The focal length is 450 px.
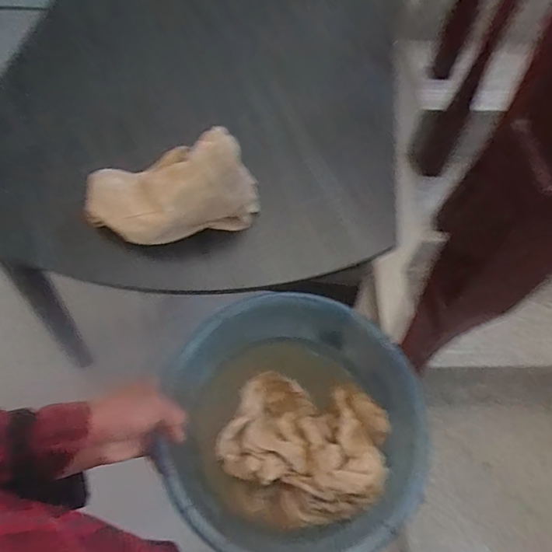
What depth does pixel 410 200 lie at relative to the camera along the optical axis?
1185 mm

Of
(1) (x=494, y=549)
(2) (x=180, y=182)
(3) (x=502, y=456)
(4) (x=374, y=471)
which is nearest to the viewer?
(4) (x=374, y=471)

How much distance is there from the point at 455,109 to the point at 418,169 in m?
0.17

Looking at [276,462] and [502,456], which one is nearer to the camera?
[276,462]

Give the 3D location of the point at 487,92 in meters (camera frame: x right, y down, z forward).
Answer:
(0.494, -0.429, 1.052)

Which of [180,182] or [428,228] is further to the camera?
[428,228]

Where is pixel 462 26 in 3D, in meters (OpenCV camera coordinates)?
(0.452, -0.607, 1.095)

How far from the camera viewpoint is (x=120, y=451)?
1.396ft

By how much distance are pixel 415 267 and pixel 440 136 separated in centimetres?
34.1

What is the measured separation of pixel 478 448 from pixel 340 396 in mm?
920

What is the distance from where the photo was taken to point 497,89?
1041mm

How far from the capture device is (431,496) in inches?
45.99

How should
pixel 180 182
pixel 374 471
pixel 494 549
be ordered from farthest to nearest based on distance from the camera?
pixel 494 549
pixel 180 182
pixel 374 471

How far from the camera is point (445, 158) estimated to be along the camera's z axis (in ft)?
3.84

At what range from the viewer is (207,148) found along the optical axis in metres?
0.64

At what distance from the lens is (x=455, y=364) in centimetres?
112.2

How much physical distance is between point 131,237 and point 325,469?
42.9 cm

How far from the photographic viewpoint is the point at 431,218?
117.1 cm

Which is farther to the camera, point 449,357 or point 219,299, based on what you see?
point 449,357

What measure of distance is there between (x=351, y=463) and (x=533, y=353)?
851mm

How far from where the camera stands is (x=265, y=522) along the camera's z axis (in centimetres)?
49.6

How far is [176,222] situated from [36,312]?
46.9 cm

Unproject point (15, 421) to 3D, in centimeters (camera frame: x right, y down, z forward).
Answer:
(-22.7, 12.7, 39.4)
